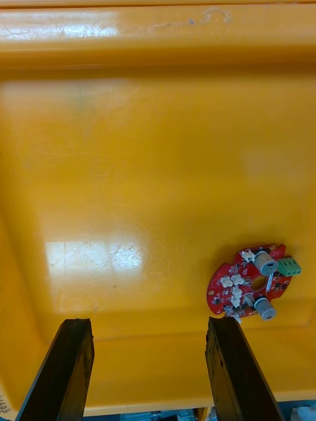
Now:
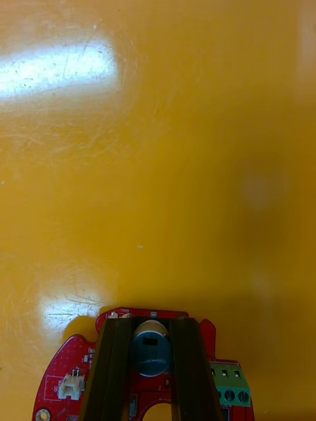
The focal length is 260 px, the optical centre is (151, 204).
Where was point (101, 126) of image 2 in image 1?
[250, 165]
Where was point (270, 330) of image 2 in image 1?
[299, 259]
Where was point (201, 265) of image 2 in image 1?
[276, 228]
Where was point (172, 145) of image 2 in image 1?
[279, 175]
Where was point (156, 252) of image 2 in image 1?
[258, 221]
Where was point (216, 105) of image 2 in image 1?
[302, 160]
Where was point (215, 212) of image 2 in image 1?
[289, 205]
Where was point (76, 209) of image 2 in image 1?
[228, 200]
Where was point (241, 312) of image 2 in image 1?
[288, 250]
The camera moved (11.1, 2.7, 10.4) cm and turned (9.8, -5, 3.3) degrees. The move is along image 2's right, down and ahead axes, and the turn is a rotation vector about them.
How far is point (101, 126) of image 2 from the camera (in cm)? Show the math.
Match in image 1: (250, 165)
Lens distortion: small
Corrected for the turn = (250, 165) rotated by (-9.8, 5, -3.3) degrees = (274, 203)
Parallax in x = 274 − 101 = 173 px
Pixels from centre = 274 − 151 = 123 px
Depth = (focal length × move right − pixels from centre × move ahead) ÷ parallax = (260 × 11.1 − 123 × 10.4) ÷ 173 = (2886 − 1279.2) ÷ 173 = 1606.8 ÷ 173 = 9.3 cm
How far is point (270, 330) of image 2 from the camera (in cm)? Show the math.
Match in image 1: (299, 259)
Lens distortion: small
Corrected for the turn = (299, 259) rotated by (-9.8, 5, -3.3) degrees = (344, 302)
Parallax in x = 344 − 270 = 74 px
Pixels from centre = 344 − 151 = 193 px
Depth = (focal length × move right − pixels from centre × move ahead) ÷ parallax = (260 × 11.1 − 193 × 10.4) ÷ 74 = (2886 − 2007.2) ÷ 74 = 878.8 ÷ 74 = 11.9 cm
